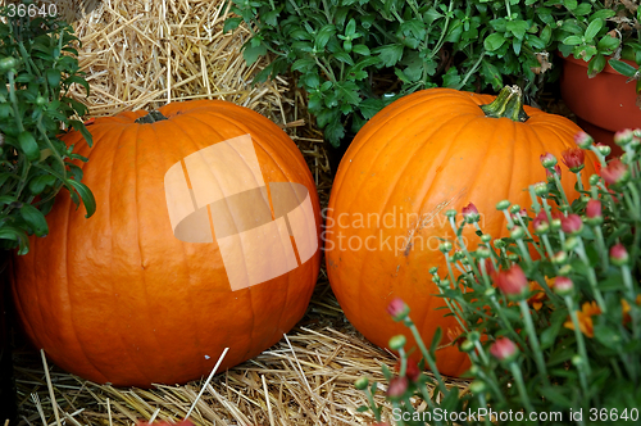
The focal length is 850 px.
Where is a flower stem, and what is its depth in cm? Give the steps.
Pixel: (580, 344)
Opposite edges: (568, 295), (586, 394)
Apparent span = √((586 - 568)² + (394 - 295)²) = 101 px
Real span ≈ 7.8 cm
Distance from the camera = focal length · real span / apparent span = 850 · 7.8 / 101 = 65.6 cm
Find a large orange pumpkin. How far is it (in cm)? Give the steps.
Pixel: (174, 247)
Opposite edges: (46, 352), (298, 149)
Apparent span = √((298 - 46)² + (352 - 149)²) = 324 px
Real span ≈ 38.4 cm
Distance from the camera = focal length · real span / apparent span = 850 · 38.4 / 324 = 100.7 cm
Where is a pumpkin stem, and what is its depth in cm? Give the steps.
Pixel: (507, 105)
Opposite edges: (481, 108), (522, 103)
Apparent span = √((522 - 481)² + (108 - 103)²) = 41 px
Real span ≈ 5.1 cm
Distance from the camera = focal length · real span / apparent span = 850 · 5.1 / 41 = 105.7 cm
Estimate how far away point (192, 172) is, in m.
1.02
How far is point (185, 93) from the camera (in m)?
1.26
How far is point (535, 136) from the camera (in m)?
1.02
